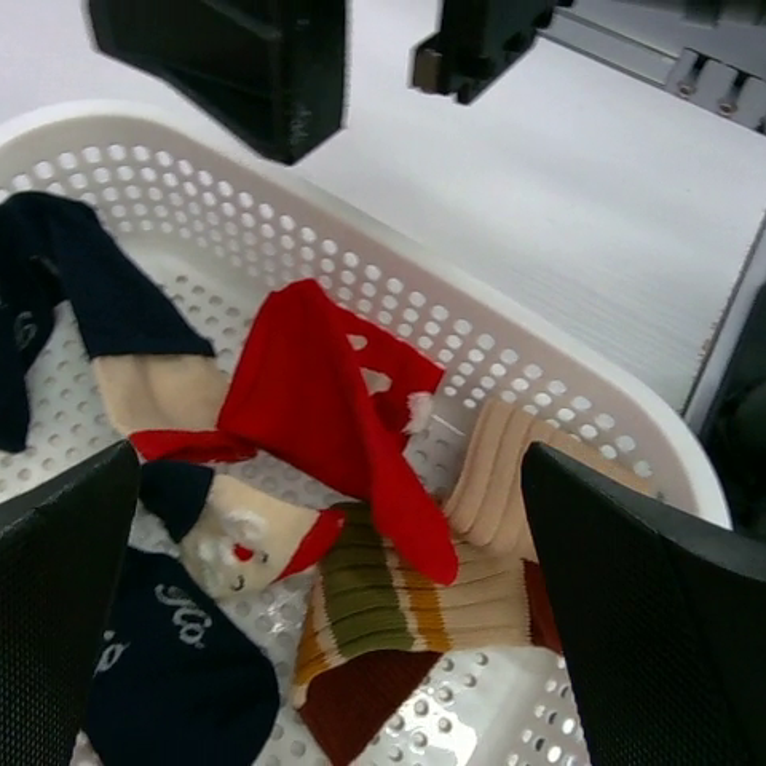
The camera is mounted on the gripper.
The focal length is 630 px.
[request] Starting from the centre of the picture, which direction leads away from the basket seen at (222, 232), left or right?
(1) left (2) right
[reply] 2
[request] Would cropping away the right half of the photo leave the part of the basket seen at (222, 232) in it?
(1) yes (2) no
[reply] 1
